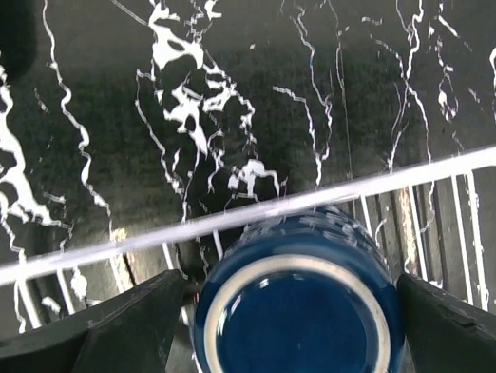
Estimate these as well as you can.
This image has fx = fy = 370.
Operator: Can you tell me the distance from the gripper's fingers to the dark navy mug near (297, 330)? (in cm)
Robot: 2.1 cm.
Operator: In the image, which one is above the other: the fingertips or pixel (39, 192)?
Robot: Pixel (39, 192).
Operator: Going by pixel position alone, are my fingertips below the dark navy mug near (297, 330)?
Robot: No.
